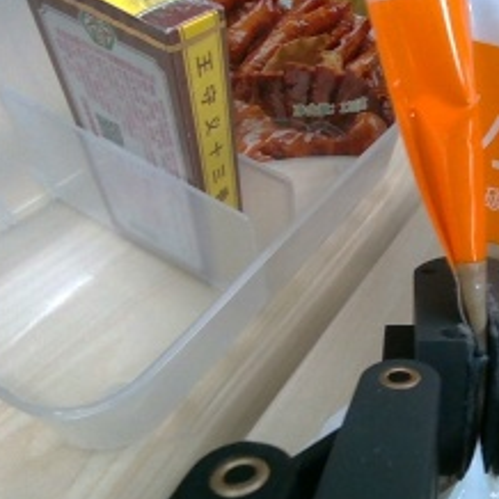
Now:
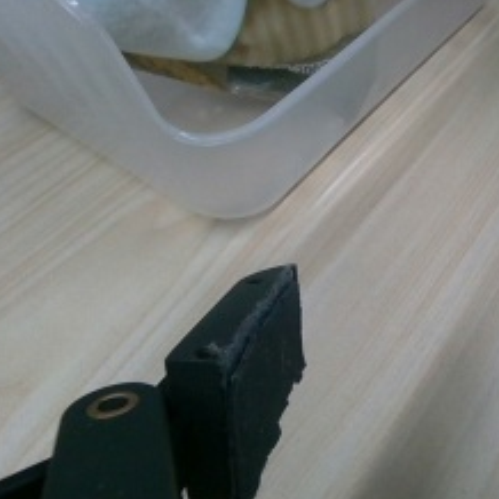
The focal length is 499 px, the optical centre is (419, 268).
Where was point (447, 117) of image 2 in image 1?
[339, 304]
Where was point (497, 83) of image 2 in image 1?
[388, 262]
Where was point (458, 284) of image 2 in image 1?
hidden
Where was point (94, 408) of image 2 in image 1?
on the gripper
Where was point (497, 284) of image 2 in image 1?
hidden
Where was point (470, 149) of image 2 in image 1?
[360, 338]
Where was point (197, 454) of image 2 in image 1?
on the gripper
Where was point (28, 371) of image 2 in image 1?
out of view
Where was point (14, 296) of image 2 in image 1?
out of view
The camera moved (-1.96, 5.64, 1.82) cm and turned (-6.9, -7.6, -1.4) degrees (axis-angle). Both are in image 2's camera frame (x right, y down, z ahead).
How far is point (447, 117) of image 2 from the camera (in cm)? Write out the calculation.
In image 1: (339, 304)
Lens distortion: small
Corrected for the turn = (339, 304) rotated by (6.9, 7.6, 1.4) degrees = (406, 243)
Shift in y = 243 - 117 = 126 px
Pixels from centre = 243 - 268 = -25 px
Depth = (focal length * move down - pixels from centre * move ahead) / shift = (499 * 5.64 - (-25) * 1.82) / 126 = (2814.36 - (-45.5)) / 126 = 2859.86 / 126 = 22.7 cm
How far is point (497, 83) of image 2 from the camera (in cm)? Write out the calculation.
In image 1: (388, 262)
Lens distortion: small
Corrected for the turn = (388, 262) rotated by (6.9, 7.6, 1.4) degrees = (455, 201)
Shift in y = 201 - 83 = 118 px
Pixels from centre = 201 - 268 = -67 px
Depth = (focal length * move down - pixels from centre * move ahead) / shift = (499 * 5.64 - (-67) * 1.82) / 118 = (2814.36 - (-121.94)) / 118 = 2936.3 / 118 = 24.9 cm
